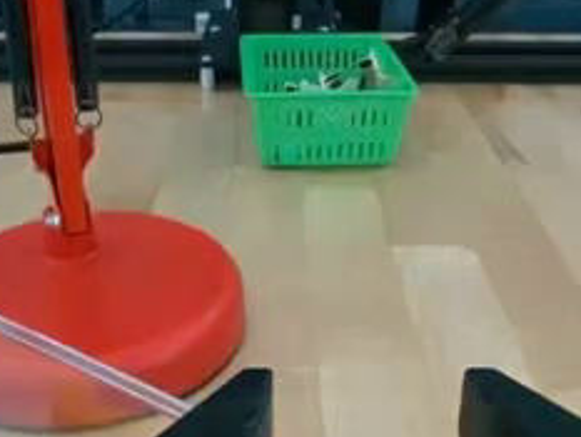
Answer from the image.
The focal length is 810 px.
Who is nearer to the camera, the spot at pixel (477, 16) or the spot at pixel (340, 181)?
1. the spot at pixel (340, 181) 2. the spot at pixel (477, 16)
1. the spot at pixel (340, 181)
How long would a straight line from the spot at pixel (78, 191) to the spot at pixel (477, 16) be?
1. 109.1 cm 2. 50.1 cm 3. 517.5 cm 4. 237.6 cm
2. 50.1 cm
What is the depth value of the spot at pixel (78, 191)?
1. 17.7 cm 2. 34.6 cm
2. 34.6 cm
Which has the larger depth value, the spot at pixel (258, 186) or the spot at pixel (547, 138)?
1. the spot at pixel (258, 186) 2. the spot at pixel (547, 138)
2. the spot at pixel (547, 138)
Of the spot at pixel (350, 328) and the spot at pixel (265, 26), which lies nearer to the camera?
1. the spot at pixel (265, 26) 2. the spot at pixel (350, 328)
2. the spot at pixel (350, 328)
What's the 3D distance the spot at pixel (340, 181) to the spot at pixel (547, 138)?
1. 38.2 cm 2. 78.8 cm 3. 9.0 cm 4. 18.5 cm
4. 18.5 cm
